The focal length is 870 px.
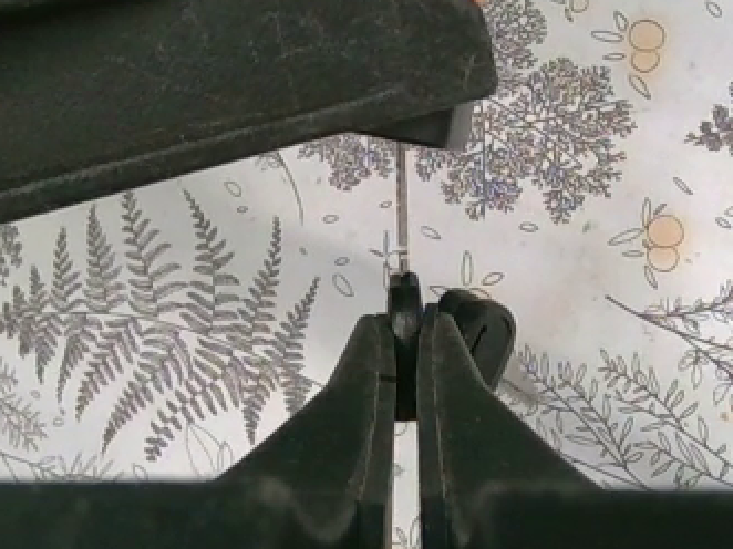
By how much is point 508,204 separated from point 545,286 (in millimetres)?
29

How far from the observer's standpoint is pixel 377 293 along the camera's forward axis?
0.287 meters

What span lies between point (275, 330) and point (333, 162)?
2.41 inches

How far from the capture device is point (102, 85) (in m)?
0.107

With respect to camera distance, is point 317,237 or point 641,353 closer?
point 641,353

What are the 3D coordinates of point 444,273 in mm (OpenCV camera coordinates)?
(25, -1, 276)

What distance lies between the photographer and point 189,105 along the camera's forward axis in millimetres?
109

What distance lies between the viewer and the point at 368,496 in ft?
0.253

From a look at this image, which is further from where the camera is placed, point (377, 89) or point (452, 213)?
point (452, 213)

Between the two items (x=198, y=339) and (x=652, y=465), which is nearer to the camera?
(x=652, y=465)

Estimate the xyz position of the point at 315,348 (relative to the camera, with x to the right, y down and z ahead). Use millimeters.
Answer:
(-17, 25, 296)

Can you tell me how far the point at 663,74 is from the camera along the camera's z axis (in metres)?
0.249

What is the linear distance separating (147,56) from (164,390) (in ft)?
0.763

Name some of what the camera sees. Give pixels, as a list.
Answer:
- key (401, 226)

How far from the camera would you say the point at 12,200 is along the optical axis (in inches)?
3.92

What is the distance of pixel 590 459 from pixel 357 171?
12.0 centimetres

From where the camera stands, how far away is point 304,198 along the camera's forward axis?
0.305 m

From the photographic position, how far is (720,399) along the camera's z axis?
9.18 inches
